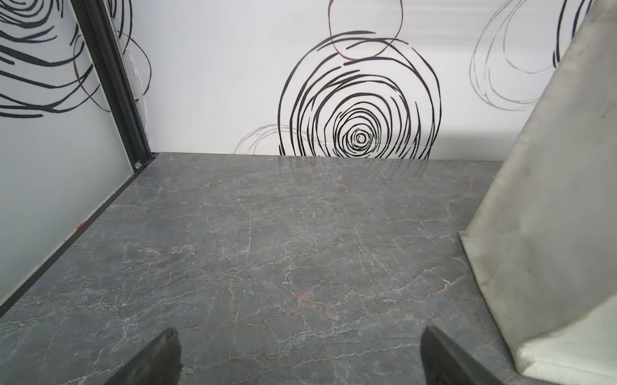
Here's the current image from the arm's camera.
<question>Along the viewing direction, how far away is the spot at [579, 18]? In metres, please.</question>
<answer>0.427</answer>
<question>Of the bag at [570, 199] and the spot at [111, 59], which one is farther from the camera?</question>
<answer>spot at [111, 59]</answer>
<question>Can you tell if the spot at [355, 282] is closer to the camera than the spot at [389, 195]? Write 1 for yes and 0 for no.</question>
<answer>1</answer>
